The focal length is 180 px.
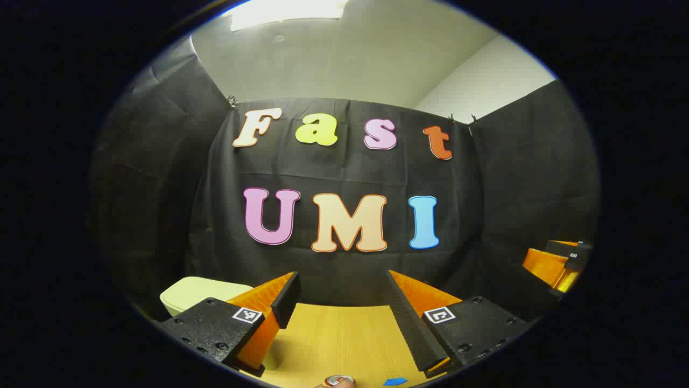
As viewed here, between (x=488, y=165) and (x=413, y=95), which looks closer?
(x=488, y=165)

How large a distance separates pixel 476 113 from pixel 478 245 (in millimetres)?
836

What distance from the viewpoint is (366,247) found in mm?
704

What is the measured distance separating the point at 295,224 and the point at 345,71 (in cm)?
168.7

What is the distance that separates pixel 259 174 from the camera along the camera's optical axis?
75.2cm

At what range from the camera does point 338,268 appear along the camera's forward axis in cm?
68.7

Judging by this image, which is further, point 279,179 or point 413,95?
point 413,95

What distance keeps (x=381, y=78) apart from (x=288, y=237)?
70.96 inches

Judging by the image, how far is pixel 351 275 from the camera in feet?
2.24

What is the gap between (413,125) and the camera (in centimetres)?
82.4

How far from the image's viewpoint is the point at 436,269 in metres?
0.64

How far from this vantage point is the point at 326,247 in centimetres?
70.2

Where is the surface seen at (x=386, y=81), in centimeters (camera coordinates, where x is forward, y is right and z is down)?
(134.2, 43.7, -134.4)

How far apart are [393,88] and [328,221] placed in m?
1.70

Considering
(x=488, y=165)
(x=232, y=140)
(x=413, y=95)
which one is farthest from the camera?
(x=413, y=95)

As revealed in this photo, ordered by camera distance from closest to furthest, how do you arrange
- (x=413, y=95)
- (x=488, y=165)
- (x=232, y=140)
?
(x=488, y=165) → (x=232, y=140) → (x=413, y=95)

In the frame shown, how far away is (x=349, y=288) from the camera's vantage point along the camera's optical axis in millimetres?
677

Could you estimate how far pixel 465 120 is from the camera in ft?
2.44

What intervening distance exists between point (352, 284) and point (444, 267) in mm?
440

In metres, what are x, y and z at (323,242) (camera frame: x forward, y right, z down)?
(0.704, -0.091, 0.229)

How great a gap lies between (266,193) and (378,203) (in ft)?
1.67

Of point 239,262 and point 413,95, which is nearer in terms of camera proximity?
point 239,262

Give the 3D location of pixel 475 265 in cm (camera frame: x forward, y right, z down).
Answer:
(55.1, 60.6, 36.9)
